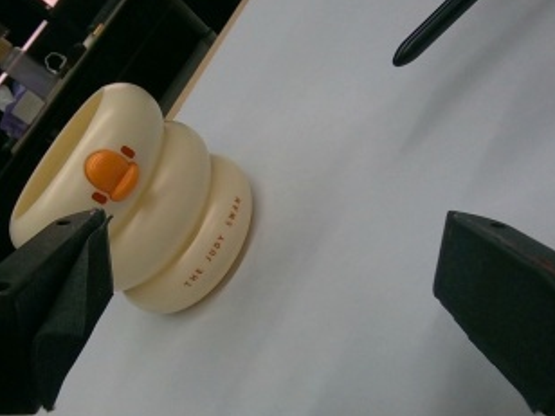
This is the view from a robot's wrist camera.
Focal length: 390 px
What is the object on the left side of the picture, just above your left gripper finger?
It is a cream-colored holder made of stacked rounded rings, with an orange duck-like bill on it.
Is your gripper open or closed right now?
Open
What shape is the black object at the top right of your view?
Long and thin, with a rounded tip
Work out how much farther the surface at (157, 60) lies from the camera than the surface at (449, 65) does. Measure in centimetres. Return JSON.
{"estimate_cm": 146.4}
